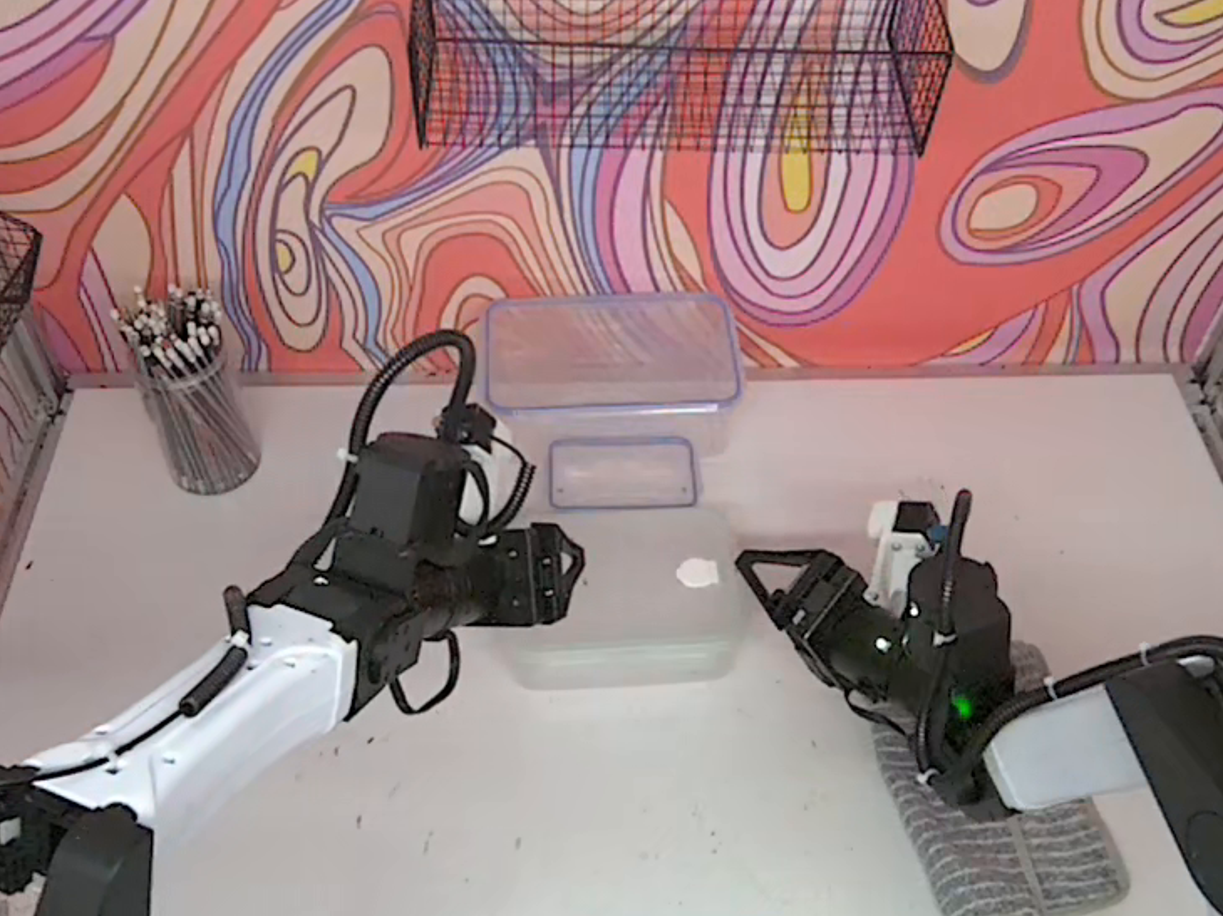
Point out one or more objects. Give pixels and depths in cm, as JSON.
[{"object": "large clear box blue lid", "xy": [552, 365], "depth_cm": 124.9}, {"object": "mesh pen cup", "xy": [210, 441], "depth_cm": 109.3}]
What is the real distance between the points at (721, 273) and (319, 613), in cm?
67.1
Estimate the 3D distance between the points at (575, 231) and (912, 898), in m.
0.64
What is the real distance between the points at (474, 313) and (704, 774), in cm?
49.4
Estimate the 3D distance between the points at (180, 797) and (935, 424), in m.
0.87
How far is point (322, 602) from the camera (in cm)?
65.9
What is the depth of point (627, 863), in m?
0.91
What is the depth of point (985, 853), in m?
0.90
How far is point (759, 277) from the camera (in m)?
1.19
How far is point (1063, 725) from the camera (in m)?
0.68
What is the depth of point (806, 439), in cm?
119.0
